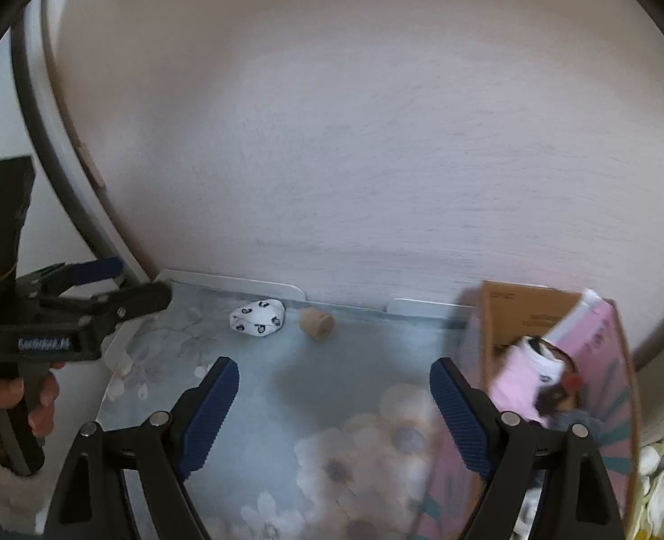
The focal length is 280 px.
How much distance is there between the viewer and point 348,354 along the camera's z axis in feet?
0.989

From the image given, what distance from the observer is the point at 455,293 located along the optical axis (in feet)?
0.872

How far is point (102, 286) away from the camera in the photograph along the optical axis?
1.092 ft

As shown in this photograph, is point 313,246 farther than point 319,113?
Yes

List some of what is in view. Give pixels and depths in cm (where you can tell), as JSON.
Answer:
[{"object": "pale wall", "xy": [377, 139], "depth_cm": 18.0}, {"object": "fuzzy sleeve", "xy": [6, 493]}]

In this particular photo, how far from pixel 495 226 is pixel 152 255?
1.530 feet

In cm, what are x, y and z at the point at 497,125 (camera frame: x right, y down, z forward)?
(11.1, -9.9, 14.2)

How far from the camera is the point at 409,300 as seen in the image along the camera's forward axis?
0.293m

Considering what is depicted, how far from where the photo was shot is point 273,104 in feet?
0.587

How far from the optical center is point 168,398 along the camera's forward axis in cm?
28.2

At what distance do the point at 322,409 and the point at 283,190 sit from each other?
21.8 cm

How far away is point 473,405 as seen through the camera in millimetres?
73

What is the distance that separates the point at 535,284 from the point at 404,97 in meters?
0.210

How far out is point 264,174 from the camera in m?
0.229

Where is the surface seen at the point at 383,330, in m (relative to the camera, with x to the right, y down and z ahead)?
(0.061, 0.071, 0.317)

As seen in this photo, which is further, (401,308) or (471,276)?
(401,308)

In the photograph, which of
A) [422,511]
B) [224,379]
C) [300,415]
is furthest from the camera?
[300,415]

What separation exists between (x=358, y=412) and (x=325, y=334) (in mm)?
102
